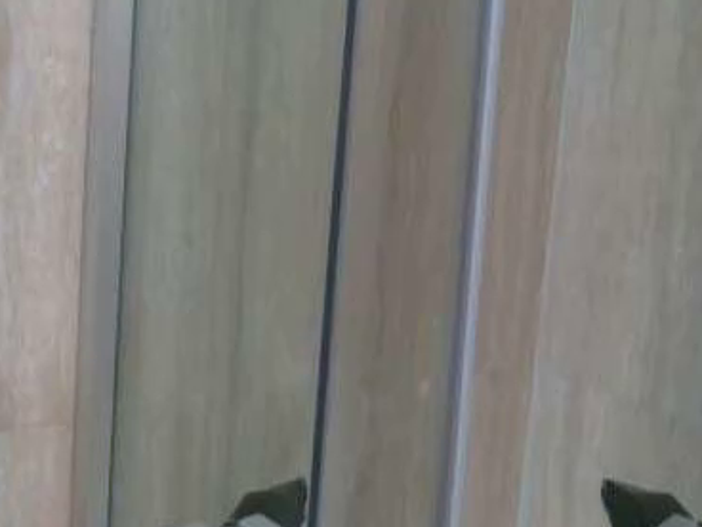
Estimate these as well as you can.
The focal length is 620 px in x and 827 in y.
Prompt: Okay, point (523, 484) versus point (170, 230): which one's closer to the camera?
(1) point (523, 484)
(2) point (170, 230)
Response: (2)

Prompt: What depth does the camera see point (4, 264) at?
(1) 0.30 m
(2) 1.41 m
(3) 0.65 m
(4) 0.14 m
Response: (3)

Prompt: distance from camera to point (615, 409)?
(1) 2.34 m
(2) 1.07 m
Response: (2)

Prompt: Estimate, in the real 3D scene, the distance from point (598, 111) to point (4, 264).
(1) 1.88 m
(2) 0.96 m
Response: (2)

